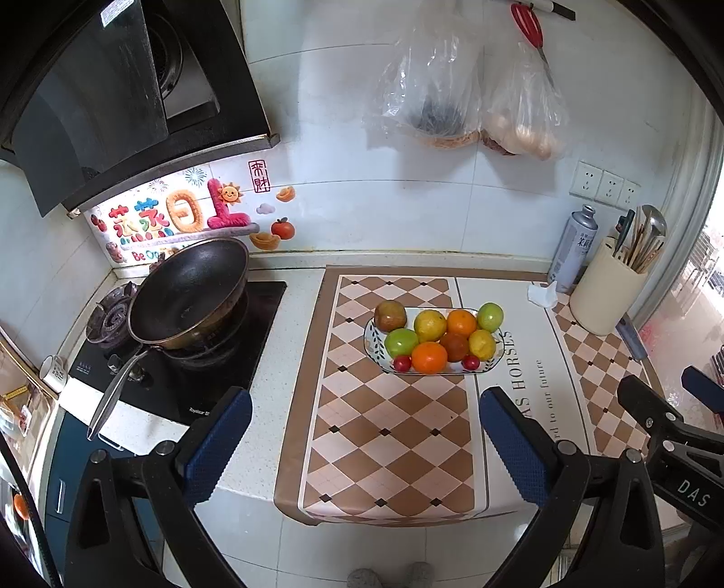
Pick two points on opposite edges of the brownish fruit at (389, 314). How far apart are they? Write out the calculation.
Physical size ≈ 6.1 cm
Edge pixels: (373, 320), (405, 310)
Size in the image = √((405 - 373)² + (320 - 310)²) = 34 px
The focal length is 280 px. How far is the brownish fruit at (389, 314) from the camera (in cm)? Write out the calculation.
Distance from the camera = focal length · physical size / size in the image = 280 · 6.1 / 34 = 50.2 cm
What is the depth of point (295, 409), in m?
0.45
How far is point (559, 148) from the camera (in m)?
0.35
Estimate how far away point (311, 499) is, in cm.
34.4
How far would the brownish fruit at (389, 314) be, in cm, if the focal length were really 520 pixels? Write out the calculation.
Distance from the camera = focal length · physical size / size in the image = 520 · 6.1 / 34 = 93.3 cm
